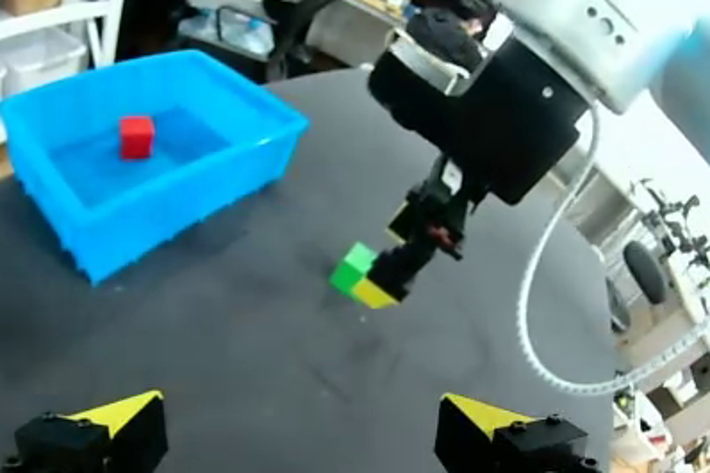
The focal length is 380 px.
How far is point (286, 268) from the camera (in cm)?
30.6
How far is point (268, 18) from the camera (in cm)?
133.9
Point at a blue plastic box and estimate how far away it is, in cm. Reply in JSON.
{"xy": [227, 136], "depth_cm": 38.1}
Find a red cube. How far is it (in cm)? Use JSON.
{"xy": [136, 127], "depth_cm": 29.9}
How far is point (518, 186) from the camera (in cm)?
17.3
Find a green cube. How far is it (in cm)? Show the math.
Pixel: (354, 265)
Opposite edges: (339, 288), (366, 248)
Apparent span = sqrt((366 - 339)**2 + (288 - 248)**2) = 48 px
Physical span ~ 4.0 cm
Distance = focal length * physical span / apparent span = 380 * 4.0 / 48 = 31.7 cm
